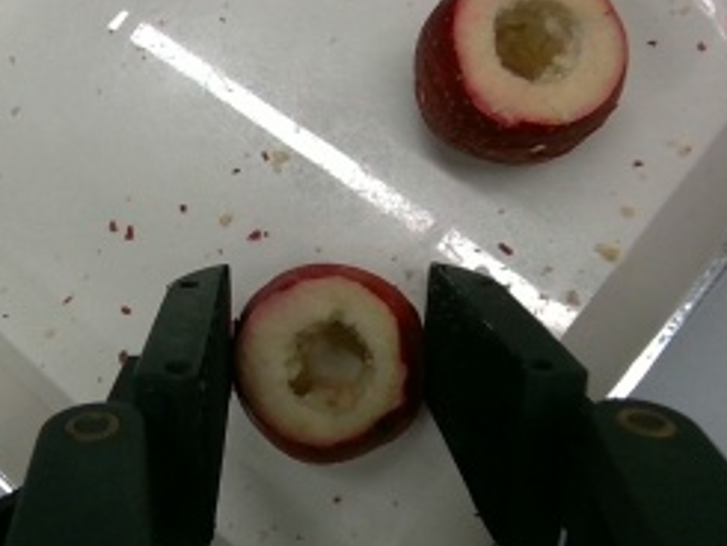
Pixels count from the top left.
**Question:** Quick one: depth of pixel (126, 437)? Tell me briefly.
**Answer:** Looks like 6.0 centimetres.

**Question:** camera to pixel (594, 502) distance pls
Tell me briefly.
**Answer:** That's 6.5 centimetres.

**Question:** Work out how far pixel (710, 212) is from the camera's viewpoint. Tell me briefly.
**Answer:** It's about 10.5 centimetres away.

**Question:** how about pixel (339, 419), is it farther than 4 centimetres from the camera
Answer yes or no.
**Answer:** Yes.

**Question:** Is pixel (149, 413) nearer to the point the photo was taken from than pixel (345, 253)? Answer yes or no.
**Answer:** Yes.

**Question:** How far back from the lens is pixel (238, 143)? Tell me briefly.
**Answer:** Its depth is about 12.0 centimetres.

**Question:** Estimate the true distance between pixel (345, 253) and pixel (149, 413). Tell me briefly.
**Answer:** About 5.7 centimetres, straight-line.

